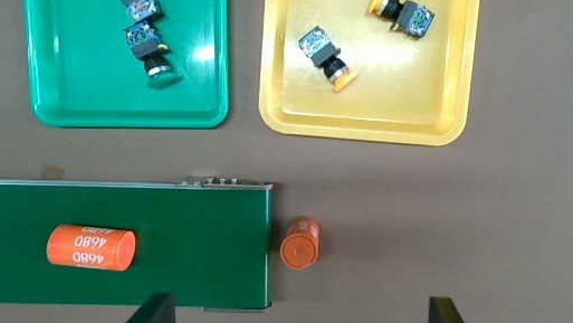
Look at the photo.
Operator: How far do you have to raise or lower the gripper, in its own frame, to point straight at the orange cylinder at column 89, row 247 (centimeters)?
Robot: The TCP, moving up or down in the tool frame to center on the orange cylinder at column 89, row 247, needs to go 9.1 centimeters down.
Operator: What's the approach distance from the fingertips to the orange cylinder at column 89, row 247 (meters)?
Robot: Only counting the approach direction, the orange cylinder at column 89, row 247 is forward of the fingertip plane by 0.326 meters.
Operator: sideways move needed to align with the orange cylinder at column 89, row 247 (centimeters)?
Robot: Measured sideways from the fingers, the position of the orange cylinder at column 89, row 247 is 26.9 centimeters left.
